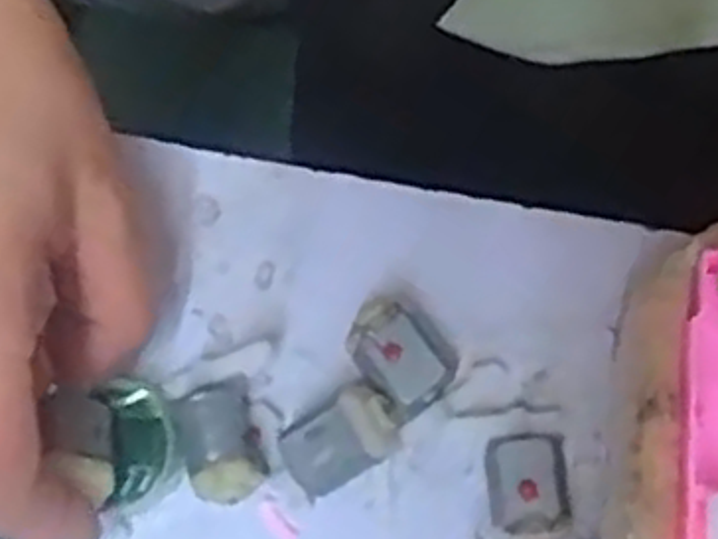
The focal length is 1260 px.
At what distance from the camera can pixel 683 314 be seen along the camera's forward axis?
284 mm

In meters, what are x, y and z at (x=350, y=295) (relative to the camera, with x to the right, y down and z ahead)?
(-0.002, 0.007, 0.333)

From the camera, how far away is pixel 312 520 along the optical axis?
31.8 centimetres

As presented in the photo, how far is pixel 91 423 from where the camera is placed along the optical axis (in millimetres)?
305

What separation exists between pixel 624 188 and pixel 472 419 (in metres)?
0.142

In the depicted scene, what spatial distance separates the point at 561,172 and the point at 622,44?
53mm

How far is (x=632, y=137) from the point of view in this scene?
420 millimetres

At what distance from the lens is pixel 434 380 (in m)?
0.311

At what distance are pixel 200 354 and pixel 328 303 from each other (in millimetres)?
36

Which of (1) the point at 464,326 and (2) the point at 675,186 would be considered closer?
(1) the point at 464,326

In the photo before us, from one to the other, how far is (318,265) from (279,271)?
11 mm

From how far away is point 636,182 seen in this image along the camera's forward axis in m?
0.422

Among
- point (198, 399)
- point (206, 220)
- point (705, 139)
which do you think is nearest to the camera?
point (198, 399)

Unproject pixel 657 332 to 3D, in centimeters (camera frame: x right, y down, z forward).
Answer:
(6.9, 1.5, 28.6)

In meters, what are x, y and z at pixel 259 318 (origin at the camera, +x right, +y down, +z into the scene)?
(-0.026, 0.013, 0.335)

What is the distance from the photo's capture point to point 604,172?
425 millimetres

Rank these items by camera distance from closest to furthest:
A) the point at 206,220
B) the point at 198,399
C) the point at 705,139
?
the point at 198,399 < the point at 206,220 < the point at 705,139

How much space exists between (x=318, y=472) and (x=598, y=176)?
0.553 feet

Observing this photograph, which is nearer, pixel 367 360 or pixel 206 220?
pixel 367 360

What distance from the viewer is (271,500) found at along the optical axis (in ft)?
1.039

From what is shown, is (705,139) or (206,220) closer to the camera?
(206,220)

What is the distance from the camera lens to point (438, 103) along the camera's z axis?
433 millimetres

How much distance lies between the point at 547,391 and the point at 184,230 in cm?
10.7
